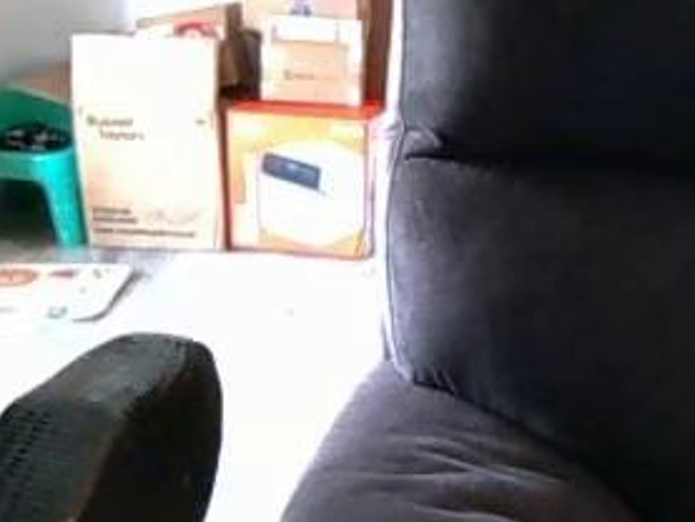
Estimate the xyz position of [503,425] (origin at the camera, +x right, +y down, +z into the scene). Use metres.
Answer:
(0.112, 0.118, 0.722)

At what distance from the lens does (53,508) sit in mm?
67

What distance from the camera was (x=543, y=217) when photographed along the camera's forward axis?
72.6 cm

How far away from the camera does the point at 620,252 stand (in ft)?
2.333

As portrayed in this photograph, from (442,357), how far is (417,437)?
0.250ft

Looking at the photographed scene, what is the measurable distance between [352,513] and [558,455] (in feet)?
0.574

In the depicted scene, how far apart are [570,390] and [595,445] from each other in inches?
1.70

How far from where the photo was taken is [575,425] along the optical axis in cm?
70.8

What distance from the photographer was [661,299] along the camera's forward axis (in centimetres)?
70.3

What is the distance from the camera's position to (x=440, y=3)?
2.468ft

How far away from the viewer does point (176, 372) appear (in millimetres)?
90

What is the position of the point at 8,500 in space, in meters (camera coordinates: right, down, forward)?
(-0.022, 0.016, 0.068)

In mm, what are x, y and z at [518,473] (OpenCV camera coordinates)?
(114, 142, 670)

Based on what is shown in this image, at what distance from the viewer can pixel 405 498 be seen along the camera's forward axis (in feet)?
2.046

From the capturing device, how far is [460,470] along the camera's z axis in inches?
26.01
